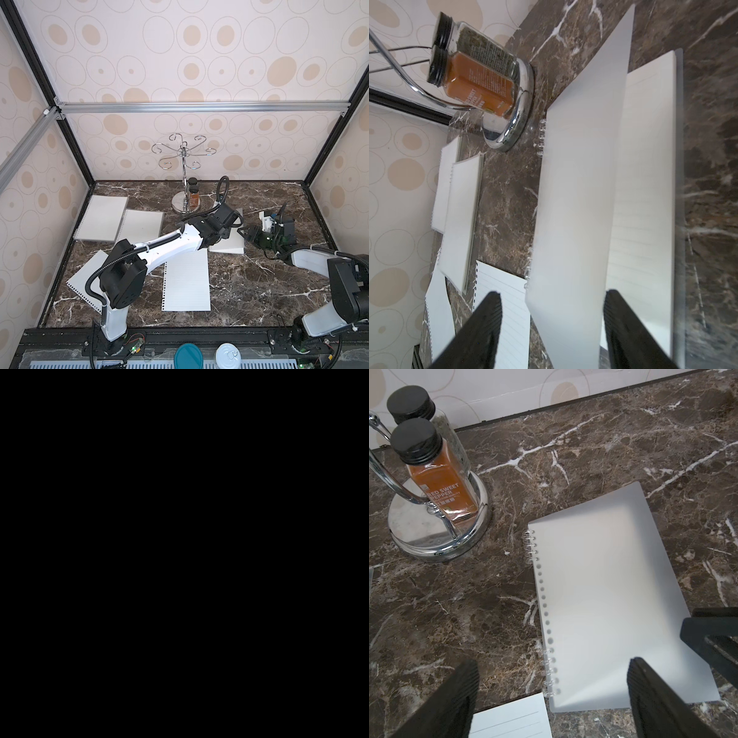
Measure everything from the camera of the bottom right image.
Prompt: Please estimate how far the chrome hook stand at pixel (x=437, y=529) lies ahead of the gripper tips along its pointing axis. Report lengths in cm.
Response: 20.0 centimetres

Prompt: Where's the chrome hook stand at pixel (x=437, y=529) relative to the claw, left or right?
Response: left

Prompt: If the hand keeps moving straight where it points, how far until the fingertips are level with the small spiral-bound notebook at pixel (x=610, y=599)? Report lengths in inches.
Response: 5.6 inches

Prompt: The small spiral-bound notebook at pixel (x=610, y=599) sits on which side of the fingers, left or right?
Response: right

